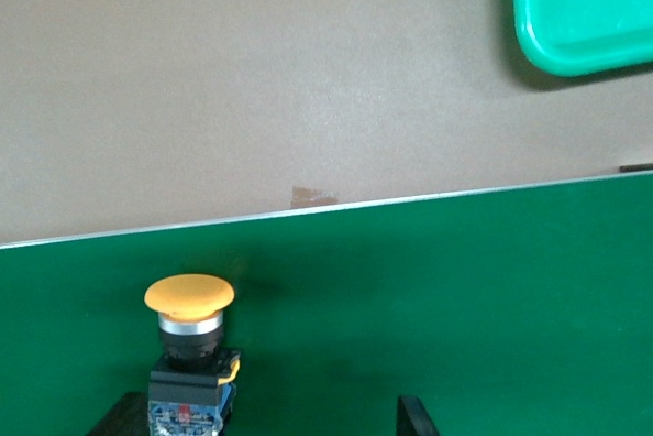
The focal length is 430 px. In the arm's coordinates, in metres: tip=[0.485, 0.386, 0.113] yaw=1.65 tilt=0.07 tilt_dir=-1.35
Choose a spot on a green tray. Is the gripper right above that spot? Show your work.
Green tray: pixel (576, 30)
Going straight down, the gripper lands at: (287, 360)
Gap right in the picture ~ 0.166 m
Gap up in the picture ~ 0.173 m
Picture right, in the arm's axes = (cos(yaw), sin(yaw)) = (cos(1.65), sin(1.65)) = (-0.079, 0.997)
Picture up, in the arm's axes = (-sin(yaw), cos(yaw)) = (-0.997, -0.079)
Move = gap right * picture right + gap up * picture up = 0.166 * (-0.079, 0.997) + 0.173 * (-0.997, -0.079) = (-0.186, 0.152) m
New position = tip + move = (0.485, 0.386) + (-0.186, 0.152) = (0.299, 0.538) m
Length of the move = sqrt((-0.186)**2 + 0.152**2) = 0.240 m
Lined up (within 0.02 m)? 0.240 >= 0.02, so no
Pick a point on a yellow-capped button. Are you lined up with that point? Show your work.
Yellow-capped button: pixel (187, 296)
Going straight down, the gripper lands at: (287, 360)
Gap right in the picture ~ -0.041 m
Gap up in the picture ~ 0.037 m
Picture right, in the arm's axes = (cos(yaw), sin(yaw)) = (cos(1.65), sin(1.65)) = (-0.079, 0.997)
Picture up, in the arm's axes = (-sin(yaw), cos(yaw)) = (-0.997, -0.079)
Move = gap right * picture right + gap up * picture up = -0.041 * (-0.079, 0.997) + 0.037 * (-0.997, -0.079) = (-0.034, -0.044) m
New position = tip + move = (0.485, 0.386) + (-0.034, -0.044) = (0.451, 0.342) m
Length of the move = sqrt((-0.034)**2 + (-0.044)**2) = 0.056 m
Lined up (within 0.02 m)? 0.056 >= 0.02, so no
